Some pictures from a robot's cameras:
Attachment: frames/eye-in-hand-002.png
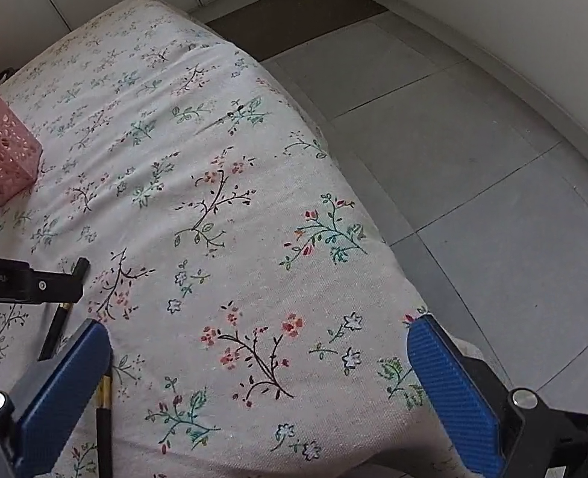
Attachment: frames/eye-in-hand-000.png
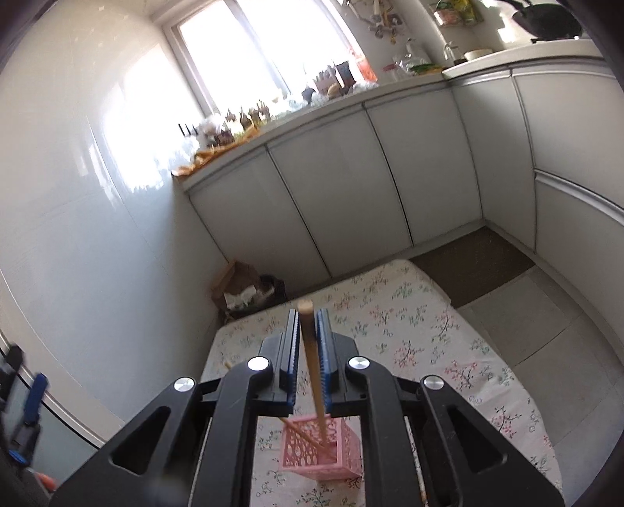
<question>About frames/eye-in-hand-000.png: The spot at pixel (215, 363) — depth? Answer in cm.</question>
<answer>55.2</answer>
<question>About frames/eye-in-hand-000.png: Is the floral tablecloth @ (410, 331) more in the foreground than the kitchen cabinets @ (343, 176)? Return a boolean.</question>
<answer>True</answer>
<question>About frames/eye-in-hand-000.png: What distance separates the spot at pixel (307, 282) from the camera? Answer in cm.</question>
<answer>109.1</answer>
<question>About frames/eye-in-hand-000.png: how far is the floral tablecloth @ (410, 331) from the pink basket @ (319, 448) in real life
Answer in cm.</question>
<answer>26.5</answer>
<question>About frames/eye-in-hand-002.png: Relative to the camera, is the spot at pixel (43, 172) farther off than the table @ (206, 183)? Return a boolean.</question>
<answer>True</answer>
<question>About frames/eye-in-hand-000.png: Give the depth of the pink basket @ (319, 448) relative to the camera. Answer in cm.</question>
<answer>23.3</answer>
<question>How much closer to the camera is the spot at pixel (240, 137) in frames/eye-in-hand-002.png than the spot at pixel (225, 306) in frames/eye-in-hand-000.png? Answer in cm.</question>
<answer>59.8</answer>
